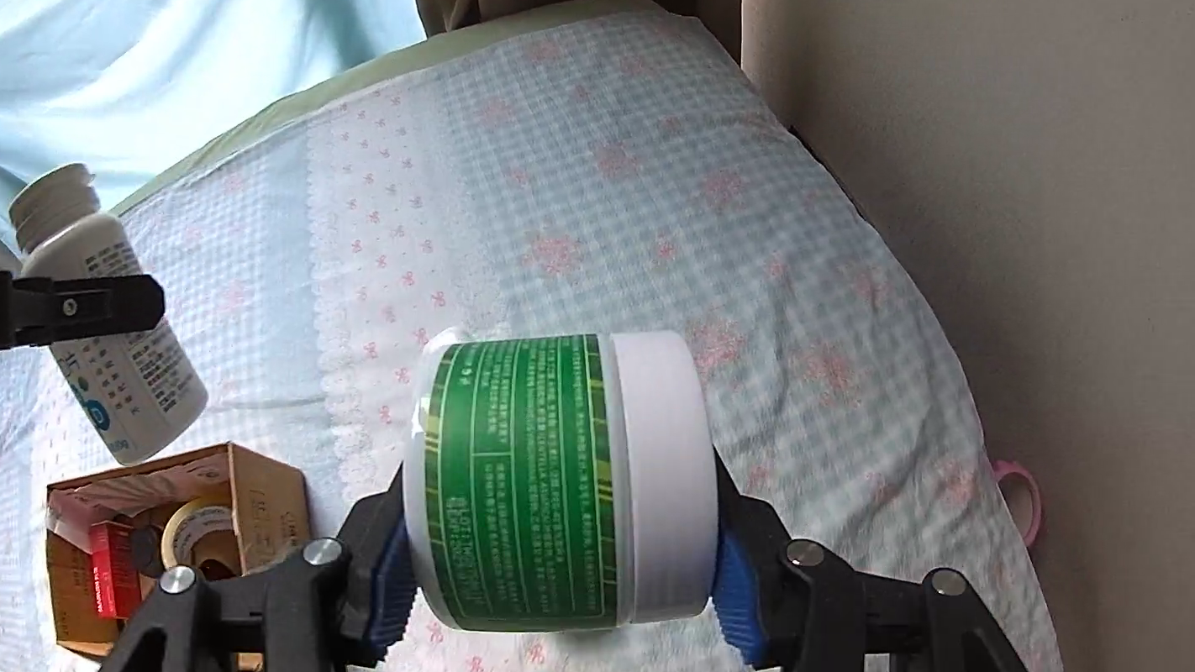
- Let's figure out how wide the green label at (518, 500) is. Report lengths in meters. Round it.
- Somewhere near 0.03 m.
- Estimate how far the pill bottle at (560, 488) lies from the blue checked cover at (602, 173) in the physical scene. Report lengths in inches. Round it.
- I get 17 in.
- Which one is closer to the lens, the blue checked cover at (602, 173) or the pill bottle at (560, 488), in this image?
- That would be the pill bottle.
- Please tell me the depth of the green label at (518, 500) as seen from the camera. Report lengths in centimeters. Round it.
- Roughly 8 cm.
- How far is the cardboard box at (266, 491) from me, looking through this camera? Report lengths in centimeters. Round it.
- The camera is 33 cm from the cardboard box at (266, 491).
